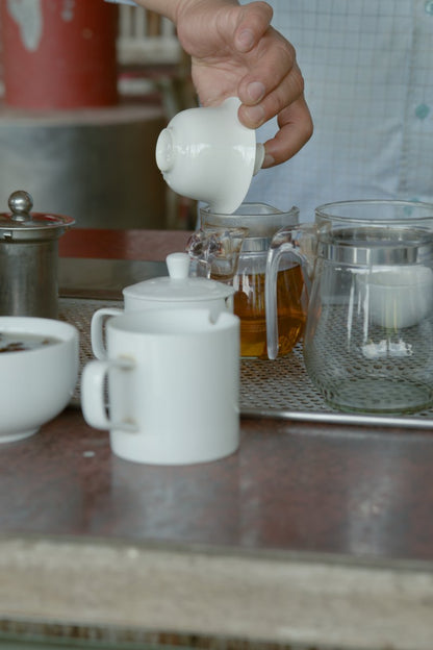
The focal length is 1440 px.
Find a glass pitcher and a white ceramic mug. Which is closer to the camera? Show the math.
Glass pitcher: pixel (255, 276), depth ≈ 90.9 cm
White ceramic mug: pixel (167, 386), depth ≈ 72.1 cm
Depths: 72.1 < 90.9
Answer: white ceramic mug
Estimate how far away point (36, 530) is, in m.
0.671
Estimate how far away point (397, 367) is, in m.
0.804
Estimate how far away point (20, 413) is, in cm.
74.5
